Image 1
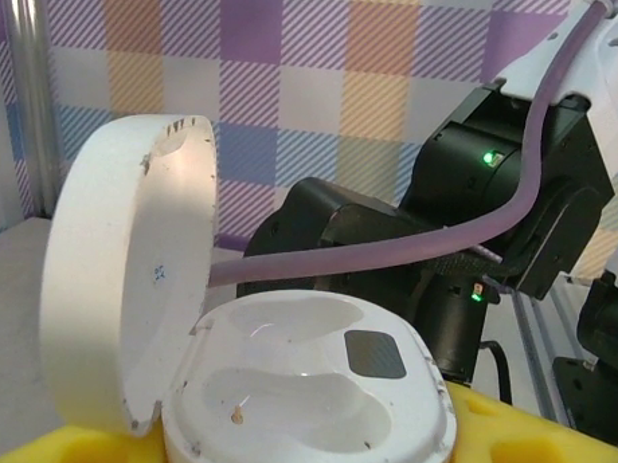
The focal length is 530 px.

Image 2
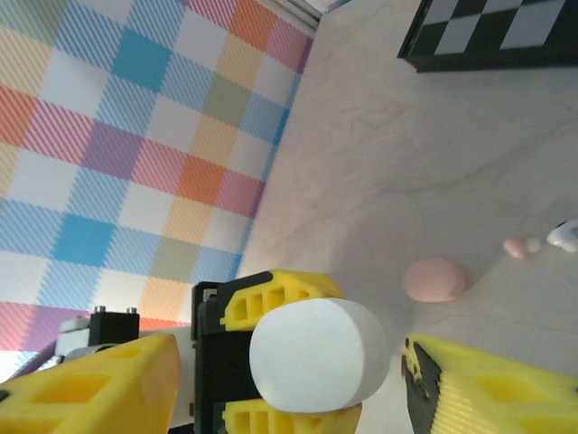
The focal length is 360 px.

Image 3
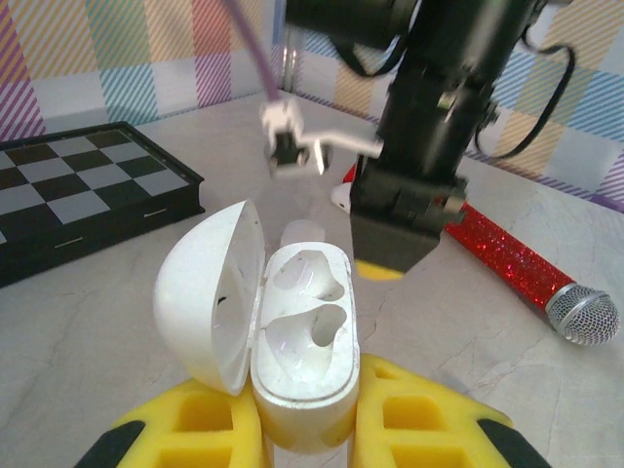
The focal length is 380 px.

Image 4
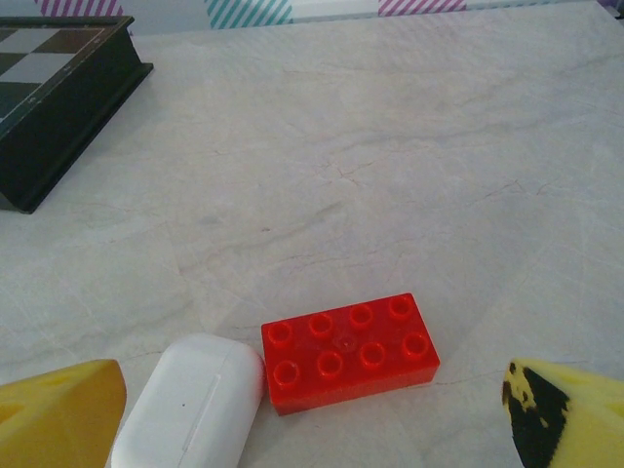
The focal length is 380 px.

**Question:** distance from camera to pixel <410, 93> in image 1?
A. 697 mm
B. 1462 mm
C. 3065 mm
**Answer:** A

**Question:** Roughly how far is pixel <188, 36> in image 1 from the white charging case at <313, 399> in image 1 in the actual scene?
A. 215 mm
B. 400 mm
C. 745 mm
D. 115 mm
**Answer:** C

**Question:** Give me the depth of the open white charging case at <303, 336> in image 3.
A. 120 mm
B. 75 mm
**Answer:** B

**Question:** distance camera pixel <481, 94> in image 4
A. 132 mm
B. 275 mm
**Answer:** B

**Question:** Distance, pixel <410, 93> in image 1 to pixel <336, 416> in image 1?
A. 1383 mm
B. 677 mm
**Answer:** B

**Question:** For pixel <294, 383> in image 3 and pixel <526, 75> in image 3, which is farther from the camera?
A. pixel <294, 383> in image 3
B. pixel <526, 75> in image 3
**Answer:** B

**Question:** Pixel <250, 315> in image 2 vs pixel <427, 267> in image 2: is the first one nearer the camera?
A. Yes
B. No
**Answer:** A

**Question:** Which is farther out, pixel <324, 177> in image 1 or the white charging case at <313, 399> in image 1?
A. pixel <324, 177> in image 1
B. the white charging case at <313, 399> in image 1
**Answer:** A

